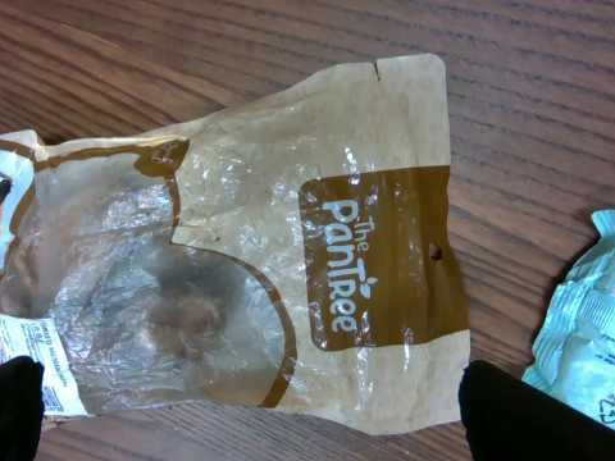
Q1. What lateral correction lines the TCP up with the pouch at column 241, row 258? Use cm. Just the number. Use signs: + is right.
A1. -0.8

Q2. What forward advance puts the fingertips level with the pouch at column 241, row 258? Use cm. Just the number.
A2. 7.2

Q3. how much to nudge the hand left or right for the teal packet at column 611, row 322
Use cm. Just the number. Positive means right.
A3. 12.5

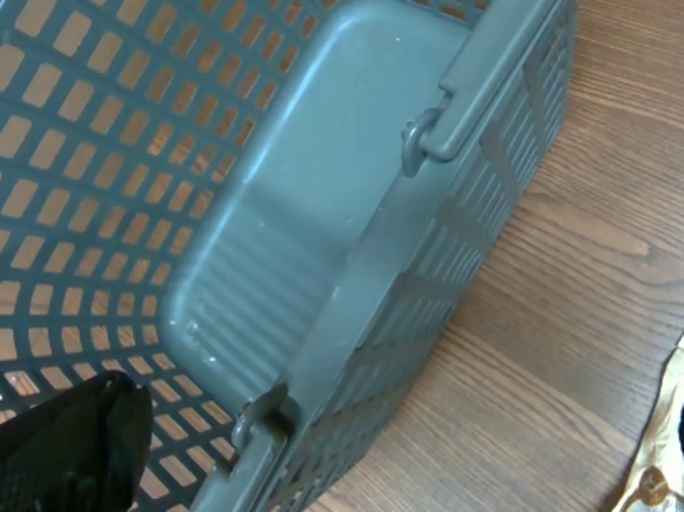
Q4. What lateral correction lines the TCP up with the grey basket at column 365, row 246? Use cm. Just the number. Positive means right.
A4. -1.0

Q5. What forward advance puts the fingertips level with the grey basket at column 365, row 246? Use cm. Just the number.
A5. 6.7

